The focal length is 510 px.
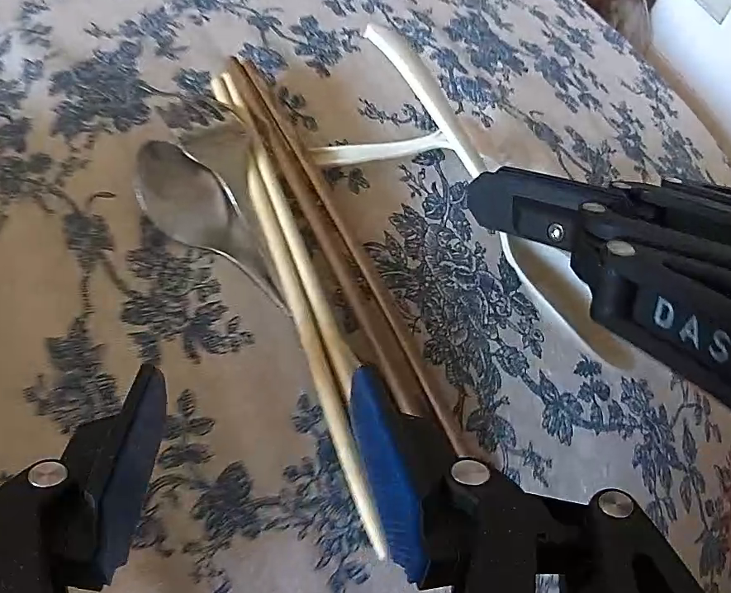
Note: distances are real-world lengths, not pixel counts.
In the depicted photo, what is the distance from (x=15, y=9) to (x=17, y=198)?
0.513 feet

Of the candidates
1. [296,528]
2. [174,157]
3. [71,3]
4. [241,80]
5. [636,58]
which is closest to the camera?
[296,528]

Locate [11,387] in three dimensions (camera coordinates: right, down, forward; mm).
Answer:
(-108, 31, 129)

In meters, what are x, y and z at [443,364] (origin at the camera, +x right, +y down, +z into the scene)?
(0.027, 0.024, 0.176)

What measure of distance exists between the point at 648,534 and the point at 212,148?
6.88 inches

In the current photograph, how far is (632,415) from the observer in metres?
0.188

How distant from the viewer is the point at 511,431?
0.171 meters

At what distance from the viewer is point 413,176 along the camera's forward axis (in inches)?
8.45

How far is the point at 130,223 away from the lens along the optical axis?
0.549ft

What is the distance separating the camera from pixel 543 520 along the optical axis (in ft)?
0.257

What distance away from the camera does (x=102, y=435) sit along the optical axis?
8.3 centimetres

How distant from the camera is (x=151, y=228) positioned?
16.9cm

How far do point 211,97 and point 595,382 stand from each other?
0.205 meters

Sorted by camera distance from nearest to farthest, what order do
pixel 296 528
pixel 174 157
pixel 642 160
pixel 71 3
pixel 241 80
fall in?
pixel 296 528 → pixel 174 157 → pixel 241 80 → pixel 71 3 → pixel 642 160

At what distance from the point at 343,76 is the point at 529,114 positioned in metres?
0.108

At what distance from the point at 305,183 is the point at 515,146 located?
122 millimetres

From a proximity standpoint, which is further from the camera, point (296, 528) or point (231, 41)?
point (231, 41)

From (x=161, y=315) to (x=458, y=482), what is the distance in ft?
0.372

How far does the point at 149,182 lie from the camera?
16.8 centimetres

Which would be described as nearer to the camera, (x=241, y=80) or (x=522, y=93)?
(x=241, y=80)

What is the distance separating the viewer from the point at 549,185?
0.150 m

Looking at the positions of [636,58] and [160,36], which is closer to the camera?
[160,36]

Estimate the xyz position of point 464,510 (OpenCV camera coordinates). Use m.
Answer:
(0.018, 0.035, 0.079)
